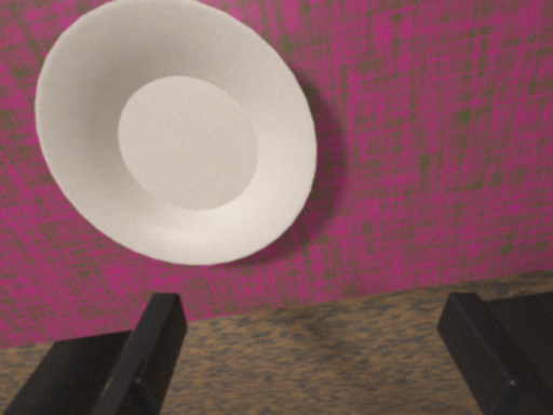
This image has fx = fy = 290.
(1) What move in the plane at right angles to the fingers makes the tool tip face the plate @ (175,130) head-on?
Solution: Left: 6.9 centimetres / up: 4.0 centimetres.
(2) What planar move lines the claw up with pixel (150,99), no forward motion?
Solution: Left: 7.9 centimetres / up: 5.6 centimetres.
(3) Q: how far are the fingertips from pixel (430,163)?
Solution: 12.7 centimetres.
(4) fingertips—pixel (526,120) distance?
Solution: 16.7 centimetres.
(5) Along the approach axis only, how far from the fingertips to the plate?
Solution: 8.9 centimetres.
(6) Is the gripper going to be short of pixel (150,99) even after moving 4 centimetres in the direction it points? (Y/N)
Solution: Y.
